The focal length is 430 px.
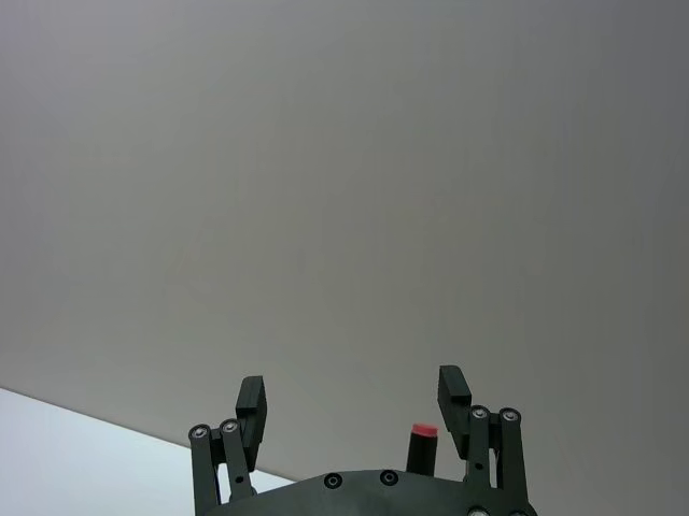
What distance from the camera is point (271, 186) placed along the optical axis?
35.0 cm

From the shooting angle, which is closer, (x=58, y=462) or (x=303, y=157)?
(x=303, y=157)

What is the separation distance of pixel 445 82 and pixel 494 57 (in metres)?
0.032

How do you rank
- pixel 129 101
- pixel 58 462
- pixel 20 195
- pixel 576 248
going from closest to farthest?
pixel 576 248
pixel 129 101
pixel 58 462
pixel 20 195

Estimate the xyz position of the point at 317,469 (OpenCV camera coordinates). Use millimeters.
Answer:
(-24, 200, 400)

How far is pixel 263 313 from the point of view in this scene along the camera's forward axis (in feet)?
1.263

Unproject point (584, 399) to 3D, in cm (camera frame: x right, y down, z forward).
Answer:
(15.9, 9.3, 27.5)

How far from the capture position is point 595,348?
26.5 centimetres

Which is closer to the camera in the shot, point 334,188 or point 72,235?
point 334,188

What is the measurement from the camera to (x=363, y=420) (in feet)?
1.186

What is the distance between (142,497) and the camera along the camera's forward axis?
395mm

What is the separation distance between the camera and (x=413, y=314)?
0.318 m

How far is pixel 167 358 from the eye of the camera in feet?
1.504

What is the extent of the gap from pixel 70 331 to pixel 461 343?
48.2 cm

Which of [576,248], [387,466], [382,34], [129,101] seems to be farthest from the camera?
[129,101]

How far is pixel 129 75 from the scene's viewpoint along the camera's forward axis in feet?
1.276

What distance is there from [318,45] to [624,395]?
31.1 cm

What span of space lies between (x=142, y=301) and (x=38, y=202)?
7.38 inches

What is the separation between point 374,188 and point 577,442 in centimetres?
22.3

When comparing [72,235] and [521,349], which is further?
[72,235]

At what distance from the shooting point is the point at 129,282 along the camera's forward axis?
456 millimetres

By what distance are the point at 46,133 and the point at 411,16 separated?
0.413 m

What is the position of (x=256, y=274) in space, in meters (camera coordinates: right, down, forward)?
(-0.076, 0.015, 0.379)
